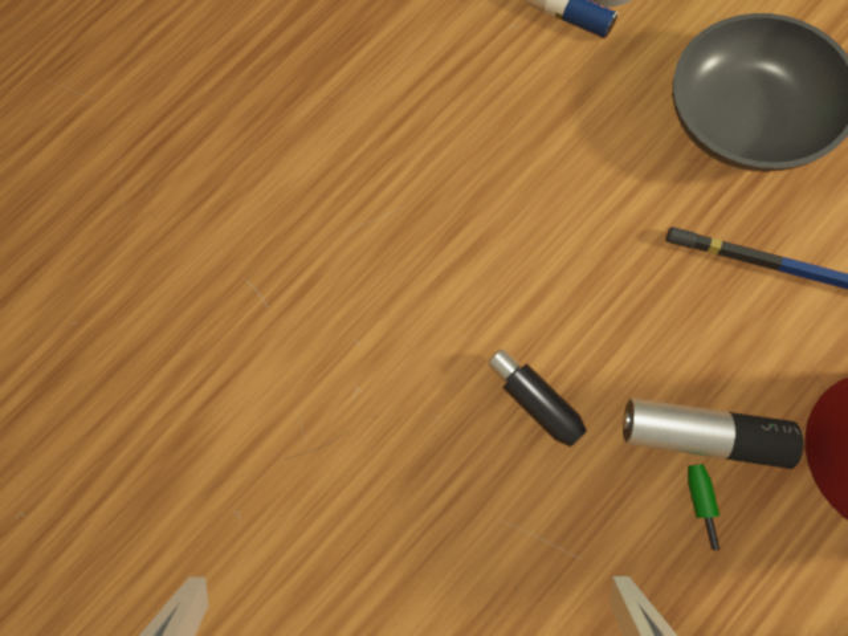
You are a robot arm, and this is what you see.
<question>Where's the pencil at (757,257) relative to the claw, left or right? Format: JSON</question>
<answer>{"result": "right"}</answer>
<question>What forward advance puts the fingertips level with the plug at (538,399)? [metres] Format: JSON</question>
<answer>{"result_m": 0.118}</answer>
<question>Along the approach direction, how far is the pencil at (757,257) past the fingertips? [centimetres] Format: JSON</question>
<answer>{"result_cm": 15.0}</answer>
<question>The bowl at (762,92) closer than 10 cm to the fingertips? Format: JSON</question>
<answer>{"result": false}</answer>
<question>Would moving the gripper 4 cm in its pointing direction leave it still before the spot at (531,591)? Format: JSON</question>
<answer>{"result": true}</answer>
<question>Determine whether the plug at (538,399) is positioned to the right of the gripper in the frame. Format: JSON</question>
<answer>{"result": true}</answer>
